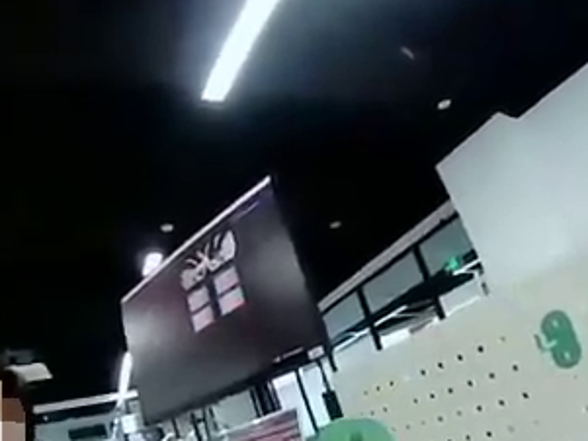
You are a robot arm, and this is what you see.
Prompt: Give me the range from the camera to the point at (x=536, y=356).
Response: 26.8 centimetres

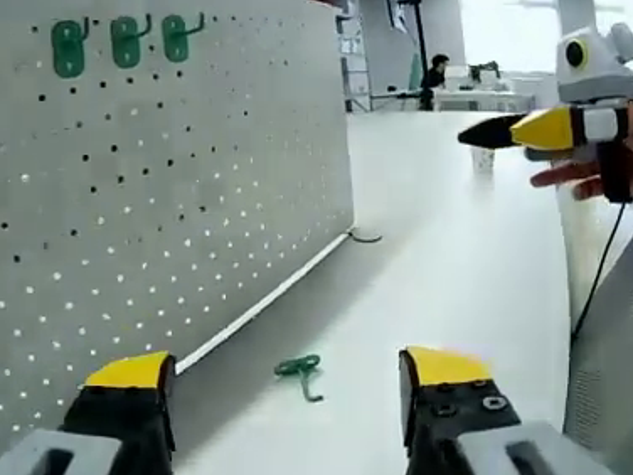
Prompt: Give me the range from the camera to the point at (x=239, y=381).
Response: 32.3 centimetres

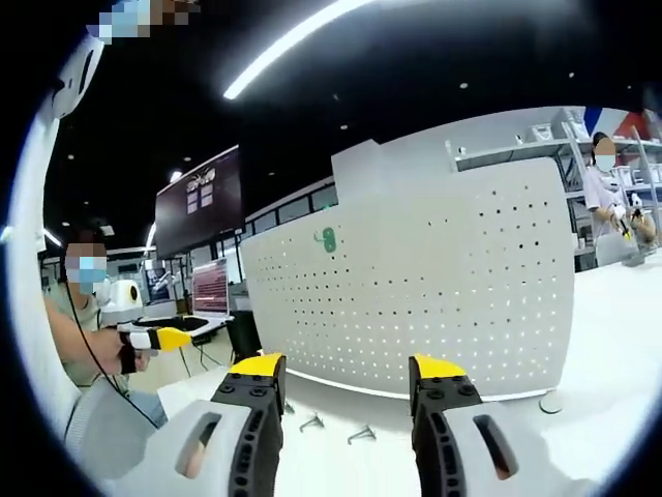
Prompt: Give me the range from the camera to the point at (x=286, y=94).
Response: 184.1 centimetres

